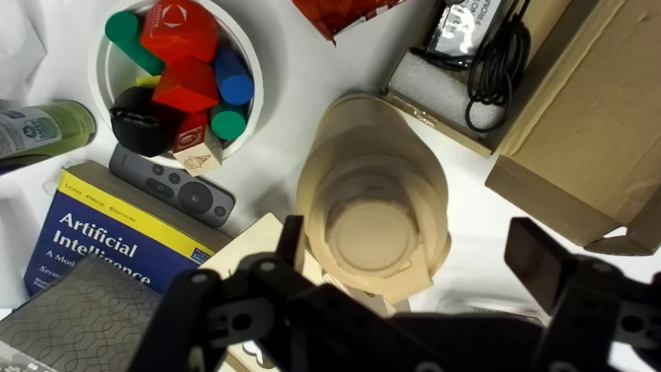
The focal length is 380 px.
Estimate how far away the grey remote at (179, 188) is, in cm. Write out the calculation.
Real span ≈ 14.1 cm
Edge pixels: (113, 153), (229, 214)
Span in the image = √((229 - 113)² + (214 - 153)²) = 131 px
Depth = focal length × real span / span in the image = 380 × 14.1 / 131 = 40.9 cm
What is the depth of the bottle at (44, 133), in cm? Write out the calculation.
Real span ≈ 5.0 cm
Edge pixels: (40, 105), (49, 158)
Span in the image = √((49 - 40)² + (158 - 105)²) = 54 px
Depth = focal length × real span / span in the image = 380 × 5.0 / 54 = 35.2 cm
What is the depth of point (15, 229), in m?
0.434
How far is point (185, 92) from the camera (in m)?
0.316
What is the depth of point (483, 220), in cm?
44.2
